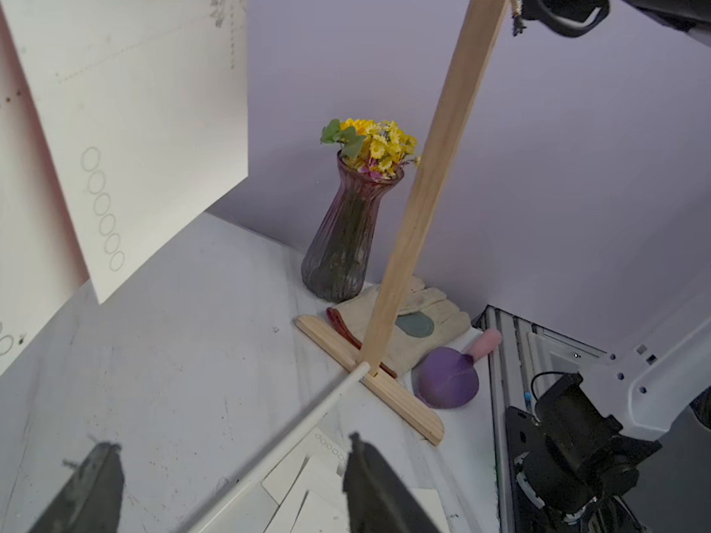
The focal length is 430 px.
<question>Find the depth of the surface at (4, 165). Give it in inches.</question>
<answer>That's 4.1 in.</answer>
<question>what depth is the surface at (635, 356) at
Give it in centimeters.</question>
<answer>49.4 cm from the camera.</answer>
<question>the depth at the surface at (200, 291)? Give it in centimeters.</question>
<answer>63.2 cm from the camera.</answer>
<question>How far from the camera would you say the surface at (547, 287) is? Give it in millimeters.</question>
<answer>835 mm or so.</answer>
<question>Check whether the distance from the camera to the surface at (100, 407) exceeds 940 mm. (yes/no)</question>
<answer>no</answer>
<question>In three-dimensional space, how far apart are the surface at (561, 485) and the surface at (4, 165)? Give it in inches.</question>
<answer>~23.2 in</answer>
